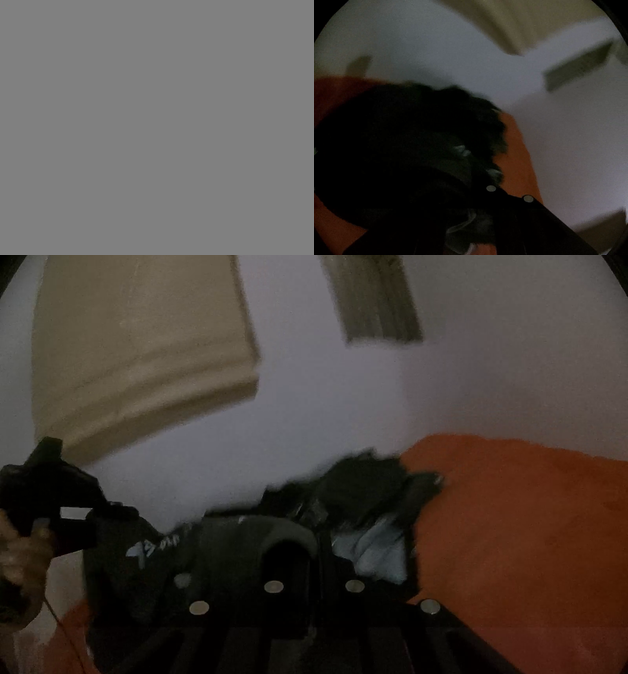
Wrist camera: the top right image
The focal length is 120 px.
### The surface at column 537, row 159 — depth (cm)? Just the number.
77.8

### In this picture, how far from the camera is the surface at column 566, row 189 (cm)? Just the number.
61.0

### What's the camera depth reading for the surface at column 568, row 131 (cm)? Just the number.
63.0

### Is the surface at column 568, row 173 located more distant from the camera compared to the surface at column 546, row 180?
Nope.

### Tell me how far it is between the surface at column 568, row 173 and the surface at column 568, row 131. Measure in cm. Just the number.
30.4

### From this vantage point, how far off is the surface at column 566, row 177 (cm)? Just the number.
62.3

